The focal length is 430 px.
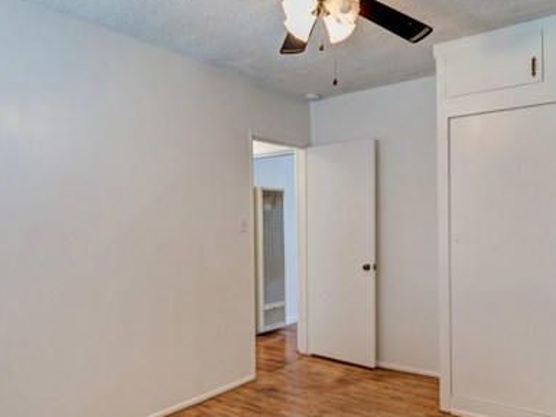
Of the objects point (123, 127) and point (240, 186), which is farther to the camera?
point (240, 186)

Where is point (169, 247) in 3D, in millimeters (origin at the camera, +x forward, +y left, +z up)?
(3120, 733, -279)

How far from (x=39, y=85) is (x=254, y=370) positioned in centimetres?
256

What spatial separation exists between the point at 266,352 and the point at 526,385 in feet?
8.41

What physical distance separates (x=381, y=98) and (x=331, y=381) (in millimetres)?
2473

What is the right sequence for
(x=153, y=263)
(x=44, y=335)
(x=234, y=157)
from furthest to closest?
1. (x=234, y=157)
2. (x=153, y=263)
3. (x=44, y=335)

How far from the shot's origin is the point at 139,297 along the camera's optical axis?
116 inches

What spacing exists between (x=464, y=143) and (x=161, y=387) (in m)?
2.63

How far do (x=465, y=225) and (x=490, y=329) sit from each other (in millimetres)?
694

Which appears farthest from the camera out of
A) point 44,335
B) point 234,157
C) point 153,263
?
point 234,157

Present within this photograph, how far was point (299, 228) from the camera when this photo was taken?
429 centimetres

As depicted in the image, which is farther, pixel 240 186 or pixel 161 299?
pixel 240 186

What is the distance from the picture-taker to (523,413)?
97.0 inches

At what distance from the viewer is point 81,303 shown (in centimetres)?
267

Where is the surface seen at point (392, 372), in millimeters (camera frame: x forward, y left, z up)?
(3600, -997, -1434)

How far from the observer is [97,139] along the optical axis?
2.80 meters

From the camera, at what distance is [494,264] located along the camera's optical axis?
2.61 meters

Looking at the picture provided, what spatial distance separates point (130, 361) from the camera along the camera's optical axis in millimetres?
2873

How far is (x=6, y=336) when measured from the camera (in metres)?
2.39

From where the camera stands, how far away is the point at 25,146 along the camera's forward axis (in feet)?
8.25

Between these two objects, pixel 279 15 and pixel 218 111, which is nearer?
pixel 279 15

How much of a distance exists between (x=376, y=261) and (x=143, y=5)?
256 centimetres

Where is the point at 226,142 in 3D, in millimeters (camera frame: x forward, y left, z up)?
(3526, 387, 512)
